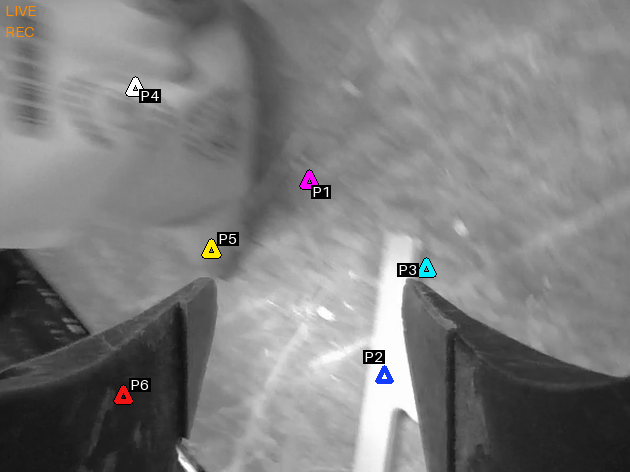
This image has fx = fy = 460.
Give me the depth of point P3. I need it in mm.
About 260 millimeters.

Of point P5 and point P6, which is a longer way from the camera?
Point P5.

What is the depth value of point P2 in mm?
About 262 millimeters.

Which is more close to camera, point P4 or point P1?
Point P4.

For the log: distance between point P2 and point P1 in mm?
About 127 millimeters.

